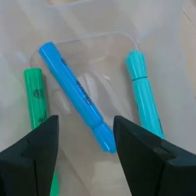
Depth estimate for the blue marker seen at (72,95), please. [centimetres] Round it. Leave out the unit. 16
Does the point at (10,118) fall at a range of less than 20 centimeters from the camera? yes
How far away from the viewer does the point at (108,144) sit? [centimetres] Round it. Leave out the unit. 16
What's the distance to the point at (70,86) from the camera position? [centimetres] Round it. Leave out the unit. 16
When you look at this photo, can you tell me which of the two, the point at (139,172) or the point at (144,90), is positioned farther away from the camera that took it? point at (144,90)
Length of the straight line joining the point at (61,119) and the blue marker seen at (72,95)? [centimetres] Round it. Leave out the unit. 3
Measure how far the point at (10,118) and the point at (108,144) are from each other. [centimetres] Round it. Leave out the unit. 10
